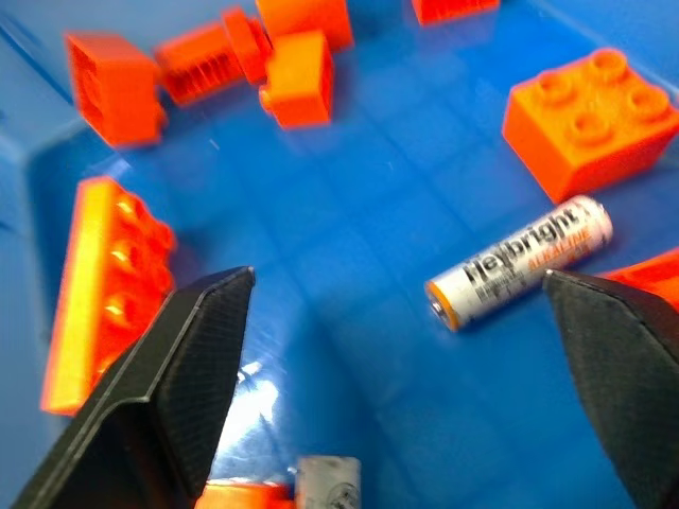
**Question:** With columns numbered from the left edge, is the column shift that would bring the battery seen at (576, 228) to the centre negative or positive?
**Answer:** Negative.

**Question:** To keep the orange brick seen at (588, 124) in view, which half of the photo should you cover, the right or left?
**Answer:** Left.

